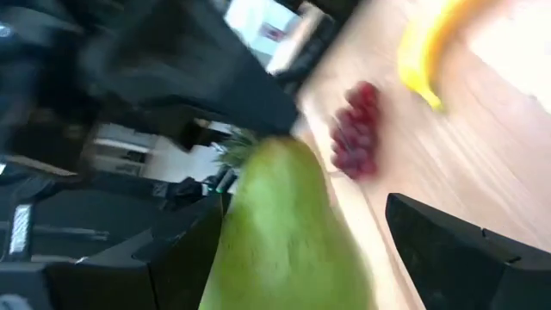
Using the camera on my hand, how far up or down is the pear located at <288, 232> from where I point? Give it in inches.
=> 0.2 in down
If I'm looking through this camera, how far away is the pear located at <288, 232>? Give it in inches.
=> about 4.0 in
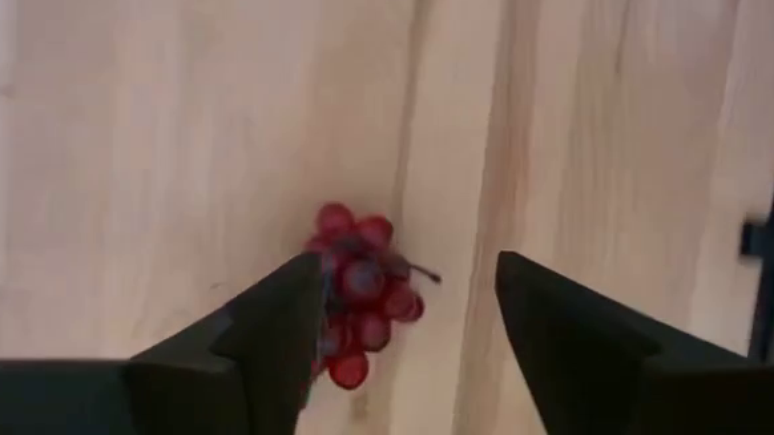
Using the camera on my hand, how far up or down is the red grapes located at <362, 294> from where I point? Give it in inches.
=> 1.8 in down
If I'm looking through this camera, how far away is the red grapes located at <362, 294>? Give it in inches.
=> about 7.3 in
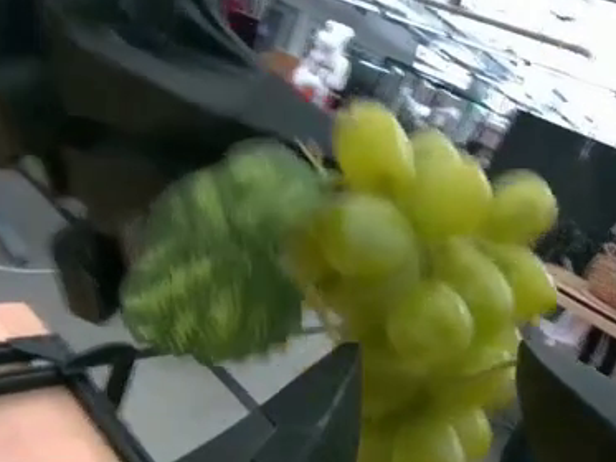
Using the camera on my hand, how far up or down is the grapes located at <426, 289> from where I point? Give it in inches.
=> 0.6 in up
If I'm looking through this camera, how far away is the grapes located at <426, 289>? Give it in inches.
=> about 4.2 in
